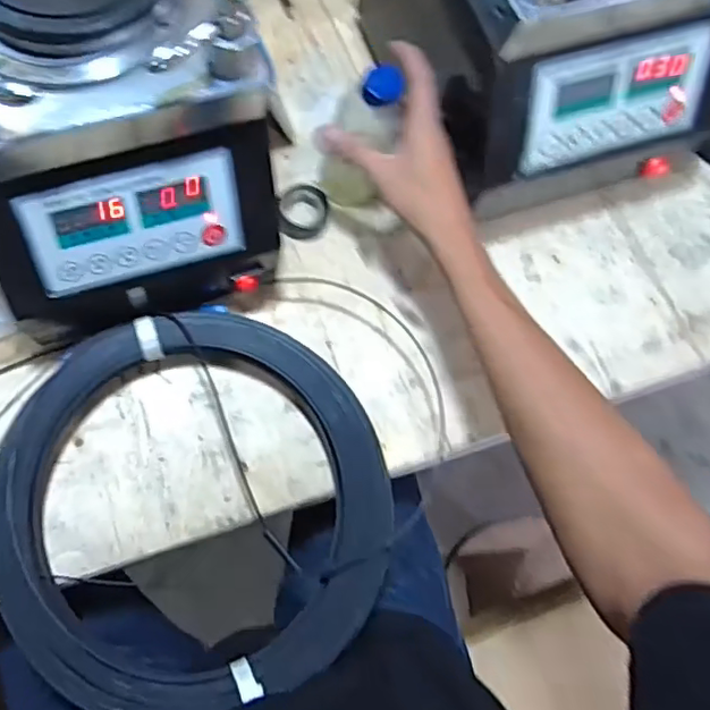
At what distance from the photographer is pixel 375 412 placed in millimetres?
587

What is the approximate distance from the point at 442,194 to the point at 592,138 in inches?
5.96

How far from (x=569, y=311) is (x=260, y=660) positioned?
0.411m

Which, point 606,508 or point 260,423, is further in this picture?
point 260,423

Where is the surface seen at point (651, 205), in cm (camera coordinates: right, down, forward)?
(29.0, -15.5, 69.6)

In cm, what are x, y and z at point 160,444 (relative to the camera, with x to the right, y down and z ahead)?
(-17.2, 7.7, 55.2)

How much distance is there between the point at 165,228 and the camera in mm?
453

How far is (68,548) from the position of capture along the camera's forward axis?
0.518 metres

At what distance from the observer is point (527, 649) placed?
718mm

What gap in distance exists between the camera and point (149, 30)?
372mm

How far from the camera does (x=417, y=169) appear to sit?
19.55 inches

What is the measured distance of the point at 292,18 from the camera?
0.671 meters

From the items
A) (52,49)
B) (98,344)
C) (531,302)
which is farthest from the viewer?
(531,302)

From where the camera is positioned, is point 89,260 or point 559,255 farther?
point 559,255

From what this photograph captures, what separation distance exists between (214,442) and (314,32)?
456 mm

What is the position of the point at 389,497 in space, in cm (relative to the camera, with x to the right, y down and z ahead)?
(2.2, 11.2, 54.9)

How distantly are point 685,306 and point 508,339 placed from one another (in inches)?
11.44

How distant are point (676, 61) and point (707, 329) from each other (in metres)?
0.257

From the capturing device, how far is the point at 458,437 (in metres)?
0.602

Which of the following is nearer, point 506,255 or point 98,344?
point 98,344

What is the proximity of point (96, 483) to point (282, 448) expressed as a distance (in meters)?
0.163

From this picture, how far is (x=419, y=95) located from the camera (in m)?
0.509

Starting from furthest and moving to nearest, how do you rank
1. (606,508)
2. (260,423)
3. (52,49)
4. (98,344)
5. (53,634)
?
(260,423) → (98,344) → (53,634) → (606,508) → (52,49)
